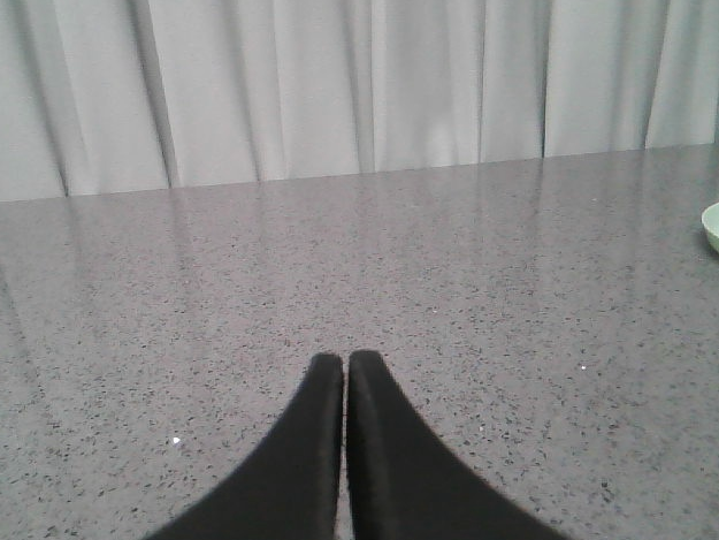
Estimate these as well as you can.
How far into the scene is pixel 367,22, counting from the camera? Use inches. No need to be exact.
28 inches.
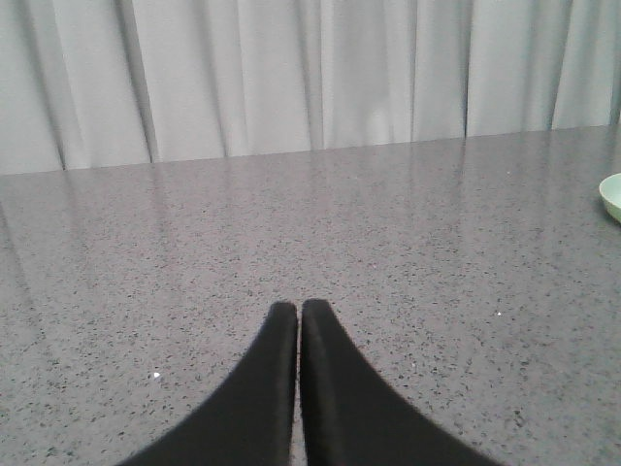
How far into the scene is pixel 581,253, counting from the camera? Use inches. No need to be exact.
16 inches.
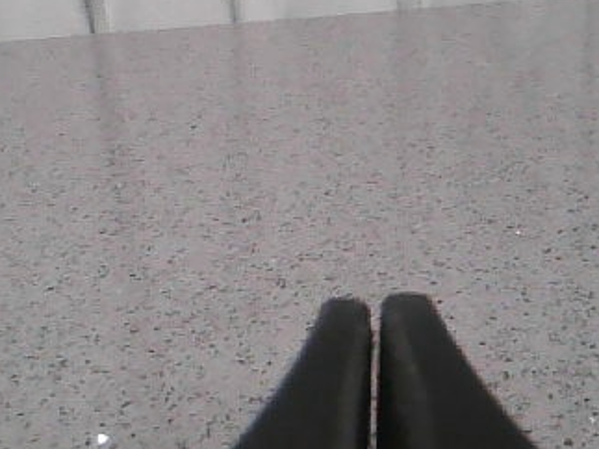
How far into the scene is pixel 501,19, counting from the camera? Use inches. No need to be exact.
27 inches.
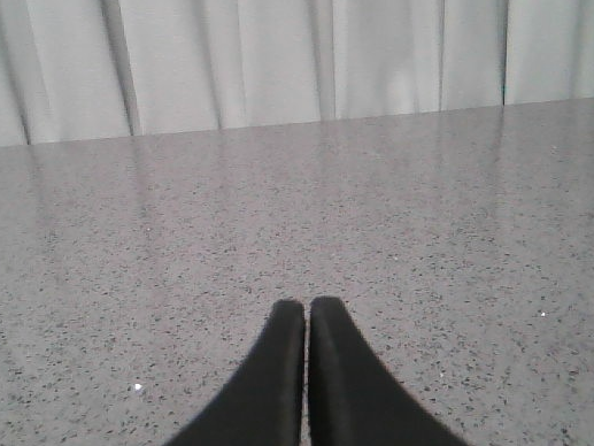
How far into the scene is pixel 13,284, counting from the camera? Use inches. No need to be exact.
16 inches.
